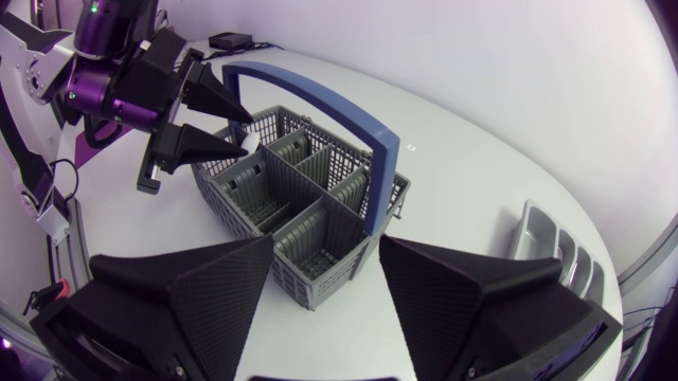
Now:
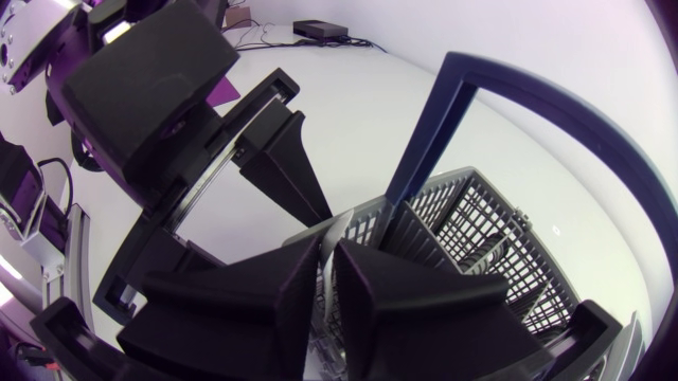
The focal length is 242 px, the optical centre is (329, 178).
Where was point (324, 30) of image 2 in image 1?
[232, 41]
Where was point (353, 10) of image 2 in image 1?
[255, 18]
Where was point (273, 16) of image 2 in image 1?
[193, 33]
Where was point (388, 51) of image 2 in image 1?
[285, 48]
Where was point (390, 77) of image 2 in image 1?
hidden
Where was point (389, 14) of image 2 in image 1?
[281, 17]
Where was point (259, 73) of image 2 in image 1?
hidden
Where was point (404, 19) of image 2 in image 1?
[292, 20]
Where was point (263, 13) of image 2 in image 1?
[184, 32]
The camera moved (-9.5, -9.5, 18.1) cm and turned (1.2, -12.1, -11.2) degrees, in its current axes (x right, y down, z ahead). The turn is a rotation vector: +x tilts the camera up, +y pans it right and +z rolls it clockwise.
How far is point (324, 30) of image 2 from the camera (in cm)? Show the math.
Same point in image 1: (232, 41)
Lens distortion: too large to triangulate
Depth by eye ≈ 75.6 cm
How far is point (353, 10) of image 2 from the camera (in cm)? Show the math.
Same point in image 1: (255, 18)
Lens distortion: too large to triangulate
Depth by eye ≈ 78.5 cm
